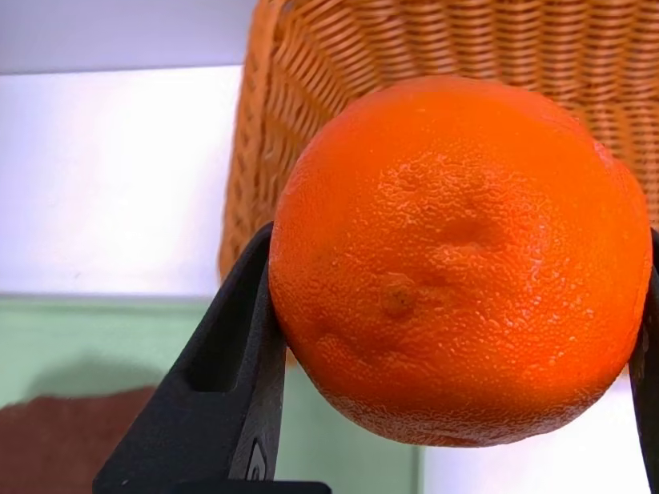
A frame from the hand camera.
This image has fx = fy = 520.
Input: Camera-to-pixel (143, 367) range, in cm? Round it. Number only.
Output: 33
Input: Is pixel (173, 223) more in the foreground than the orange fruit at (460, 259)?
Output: Nope.
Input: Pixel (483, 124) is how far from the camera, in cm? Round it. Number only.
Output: 8
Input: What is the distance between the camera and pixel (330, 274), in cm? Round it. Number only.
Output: 8
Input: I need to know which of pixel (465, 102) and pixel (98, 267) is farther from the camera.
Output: pixel (98, 267)
